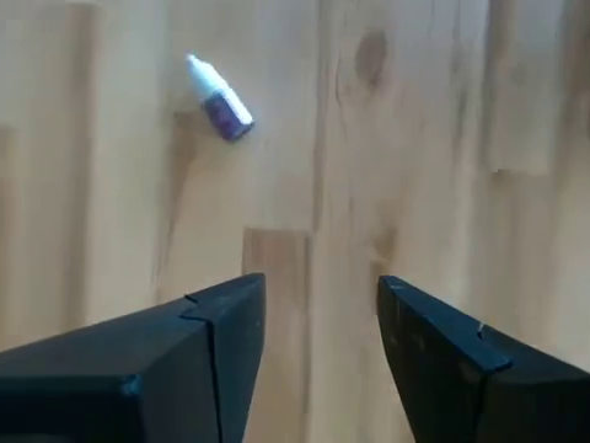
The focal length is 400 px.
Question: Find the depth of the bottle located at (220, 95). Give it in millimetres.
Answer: 223mm

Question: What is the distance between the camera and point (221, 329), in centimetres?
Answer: 7cm

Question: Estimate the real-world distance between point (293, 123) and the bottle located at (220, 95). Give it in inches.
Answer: 2in

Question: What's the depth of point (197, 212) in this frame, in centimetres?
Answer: 24cm

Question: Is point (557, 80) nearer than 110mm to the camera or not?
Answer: No

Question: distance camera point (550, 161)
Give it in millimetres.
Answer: 248mm

